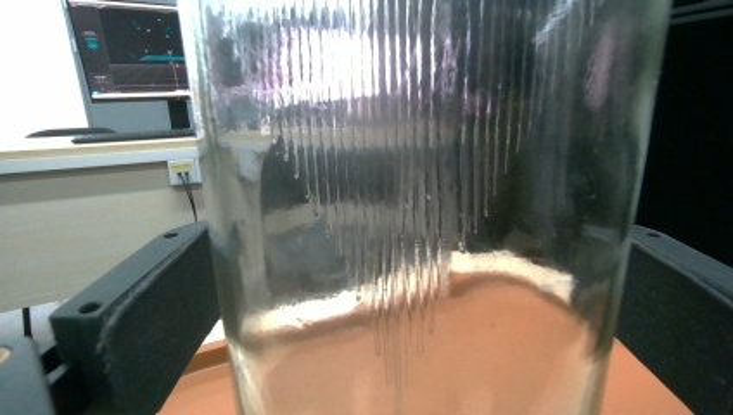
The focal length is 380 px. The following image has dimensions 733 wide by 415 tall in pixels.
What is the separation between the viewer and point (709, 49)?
0.92 m

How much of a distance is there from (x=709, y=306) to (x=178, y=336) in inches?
3.81

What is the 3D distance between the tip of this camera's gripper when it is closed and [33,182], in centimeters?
139.7

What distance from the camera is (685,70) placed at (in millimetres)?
973

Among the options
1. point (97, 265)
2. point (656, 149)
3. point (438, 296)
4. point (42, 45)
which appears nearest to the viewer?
point (438, 296)

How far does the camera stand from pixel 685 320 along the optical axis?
68 mm

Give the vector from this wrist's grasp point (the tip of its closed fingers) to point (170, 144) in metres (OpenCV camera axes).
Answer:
(-0.678, -0.223, 1.154)

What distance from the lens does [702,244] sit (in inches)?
39.72

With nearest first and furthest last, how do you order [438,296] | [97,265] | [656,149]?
[438,296]
[656,149]
[97,265]

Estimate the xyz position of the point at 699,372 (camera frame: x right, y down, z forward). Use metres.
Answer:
(0.060, 0.030, 0.067)

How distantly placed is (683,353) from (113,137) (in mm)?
1602

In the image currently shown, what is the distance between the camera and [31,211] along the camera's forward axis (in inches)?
43.68

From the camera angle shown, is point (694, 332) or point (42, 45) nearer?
point (694, 332)

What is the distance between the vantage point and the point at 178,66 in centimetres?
150.8

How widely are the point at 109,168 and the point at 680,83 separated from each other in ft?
5.46

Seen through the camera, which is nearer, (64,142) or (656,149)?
(656,149)

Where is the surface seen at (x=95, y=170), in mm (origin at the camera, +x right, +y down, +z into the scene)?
(-844, -117, 1159)

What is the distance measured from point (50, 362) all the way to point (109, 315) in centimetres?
1.2

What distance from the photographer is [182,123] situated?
163.8cm

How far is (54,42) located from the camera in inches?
133.36

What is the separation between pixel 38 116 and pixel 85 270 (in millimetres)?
3274

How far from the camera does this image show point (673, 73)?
39.28 inches

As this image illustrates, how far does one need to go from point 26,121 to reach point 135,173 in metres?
3.33

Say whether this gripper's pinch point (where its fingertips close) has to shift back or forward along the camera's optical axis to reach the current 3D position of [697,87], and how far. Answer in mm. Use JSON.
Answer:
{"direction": "forward", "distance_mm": 843}

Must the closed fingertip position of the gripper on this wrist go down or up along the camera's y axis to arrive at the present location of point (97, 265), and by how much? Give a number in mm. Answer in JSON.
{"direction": "down", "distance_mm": 181}

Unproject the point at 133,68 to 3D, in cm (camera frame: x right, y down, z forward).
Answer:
(-90.3, -54.1, 144.1)

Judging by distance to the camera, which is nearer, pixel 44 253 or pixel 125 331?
pixel 125 331
